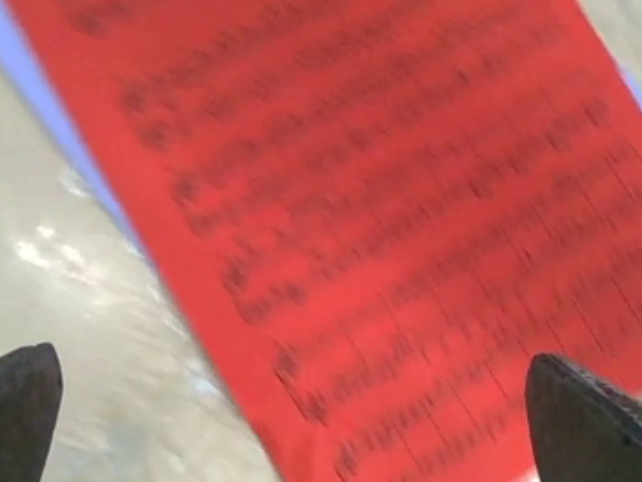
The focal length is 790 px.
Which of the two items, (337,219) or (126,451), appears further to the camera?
(337,219)

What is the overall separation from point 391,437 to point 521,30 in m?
0.176

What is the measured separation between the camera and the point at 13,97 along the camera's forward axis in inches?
11.26

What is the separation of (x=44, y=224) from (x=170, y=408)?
81 millimetres

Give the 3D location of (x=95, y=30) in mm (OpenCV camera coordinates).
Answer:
(-84, -79, 292)

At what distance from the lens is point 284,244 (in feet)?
0.983

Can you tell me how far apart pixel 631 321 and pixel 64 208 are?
230 mm

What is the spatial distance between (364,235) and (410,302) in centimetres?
3.2

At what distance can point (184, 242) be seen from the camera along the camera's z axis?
29.1 cm

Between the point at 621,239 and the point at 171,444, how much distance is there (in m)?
0.199

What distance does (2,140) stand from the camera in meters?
0.284

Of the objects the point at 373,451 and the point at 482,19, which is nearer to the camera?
the point at 373,451

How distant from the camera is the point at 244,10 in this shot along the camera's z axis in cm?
30.5

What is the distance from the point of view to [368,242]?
0.307 m

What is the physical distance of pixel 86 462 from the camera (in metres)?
0.279

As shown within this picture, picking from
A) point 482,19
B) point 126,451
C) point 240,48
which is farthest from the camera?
point 482,19

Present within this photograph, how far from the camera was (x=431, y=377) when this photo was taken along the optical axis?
307 mm

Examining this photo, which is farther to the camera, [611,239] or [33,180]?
[611,239]

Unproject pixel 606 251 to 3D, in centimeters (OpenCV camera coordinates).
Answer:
(11.9, 0.5, 32.6)

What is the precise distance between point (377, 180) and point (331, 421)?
0.094 metres

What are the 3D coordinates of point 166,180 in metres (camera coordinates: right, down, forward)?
(-0.057, -0.022, 0.292)

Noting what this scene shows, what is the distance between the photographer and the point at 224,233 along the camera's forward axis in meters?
0.295

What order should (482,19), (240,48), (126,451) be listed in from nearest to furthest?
(126,451)
(240,48)
(482,19)
